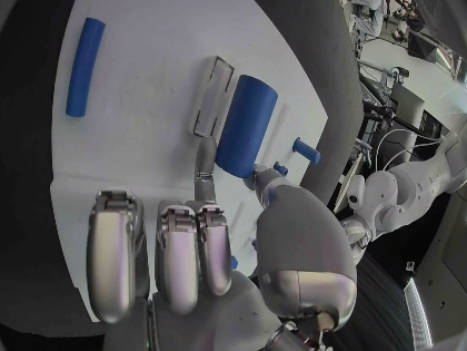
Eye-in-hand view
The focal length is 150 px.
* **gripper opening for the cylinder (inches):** 1.2
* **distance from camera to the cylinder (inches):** 4.2
